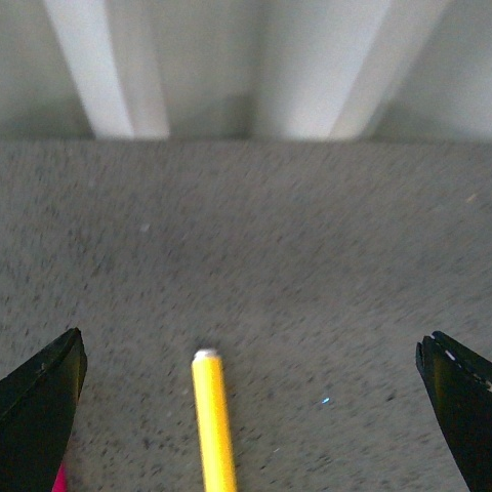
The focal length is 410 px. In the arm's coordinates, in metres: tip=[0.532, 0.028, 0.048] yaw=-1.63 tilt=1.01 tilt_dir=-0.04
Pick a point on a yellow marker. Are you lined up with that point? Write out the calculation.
Yellow marker: pixel (218, 474)
Spot straight below the gripper: (229, 412)
Error right in the picture ≈ -0.005 m
Error up in the picture ≈ -0.031 m
Picture right, in the arm's axes = (cos(yaw), sin(yaw)) = (cos(-1.63), sin(-1.63)) = (-0.059, -0.998)
Picture up, in the arm's axes = (-sin(yaw), cos(yaw)) = (0.998, -0.059)
Move = error right * picture right + error up * picture up = -0.005 * (-0.059, -0.998) + (-0.031) * (0.998, -0.059) = (-0.031, 0.007) m
Target = tip + move = (0.532, 0.028) + (-0.031, 0.007) = (0.501, 0.035) m
Length of the move = sqrt((-0.031)^2 + 0.007^2) = 0.032 m
Lined up (within 0.02 m)? 0.032 >= 0.02, so no
